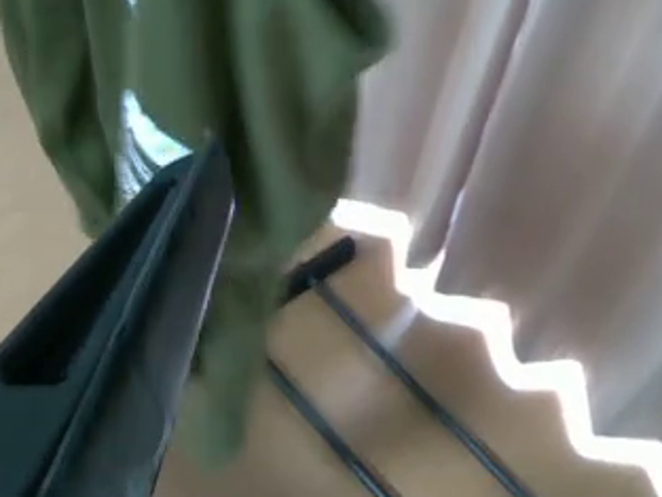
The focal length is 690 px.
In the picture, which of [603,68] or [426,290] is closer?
[603,68]

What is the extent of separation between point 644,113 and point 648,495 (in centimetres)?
64.0

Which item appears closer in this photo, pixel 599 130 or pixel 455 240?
pixel 599 130

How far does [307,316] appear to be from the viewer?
122.0 centimetres

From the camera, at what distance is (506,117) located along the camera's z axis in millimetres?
974

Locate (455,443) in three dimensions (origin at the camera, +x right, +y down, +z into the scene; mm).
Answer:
(201, 310, 1110)

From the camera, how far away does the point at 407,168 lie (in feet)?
3.92

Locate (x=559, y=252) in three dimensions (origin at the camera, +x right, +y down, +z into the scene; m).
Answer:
(0.367, 0.007, 1.078)

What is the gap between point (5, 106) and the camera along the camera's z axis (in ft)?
4.78

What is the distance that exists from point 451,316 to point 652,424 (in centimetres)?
39.3

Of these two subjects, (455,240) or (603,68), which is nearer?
(603,68)

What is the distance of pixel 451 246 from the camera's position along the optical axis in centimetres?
124.0

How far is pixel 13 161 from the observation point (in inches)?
54.62

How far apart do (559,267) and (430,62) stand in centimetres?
39.7

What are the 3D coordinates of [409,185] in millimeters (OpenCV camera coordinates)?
(140, -114, 1221)

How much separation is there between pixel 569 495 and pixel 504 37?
0.71 meters

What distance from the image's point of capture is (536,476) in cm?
108.7

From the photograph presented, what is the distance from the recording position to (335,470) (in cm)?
107.4

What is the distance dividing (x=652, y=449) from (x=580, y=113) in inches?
23.84

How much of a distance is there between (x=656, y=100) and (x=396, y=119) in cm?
45.0

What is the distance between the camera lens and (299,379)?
115.7 centimetres
